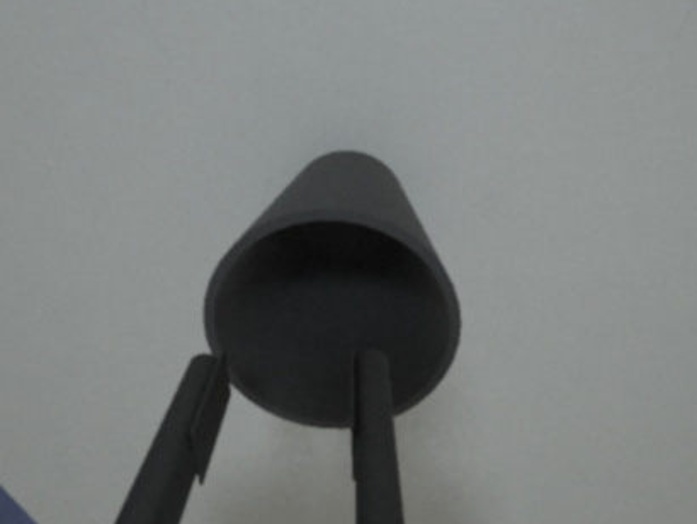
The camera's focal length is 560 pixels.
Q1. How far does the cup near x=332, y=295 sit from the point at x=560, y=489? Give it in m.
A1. Approx. 0.187 m

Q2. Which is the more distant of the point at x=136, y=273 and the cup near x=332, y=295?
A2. The point at x=136, y=273

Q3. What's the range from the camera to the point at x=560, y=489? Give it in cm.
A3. Approx. 30.9 cm

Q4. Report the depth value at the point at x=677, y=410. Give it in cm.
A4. Approx. 28.3 cm

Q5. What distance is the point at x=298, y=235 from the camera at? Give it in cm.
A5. Approx. 24.0 cm

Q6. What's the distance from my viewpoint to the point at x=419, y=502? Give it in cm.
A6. Approx. 31.8 cm

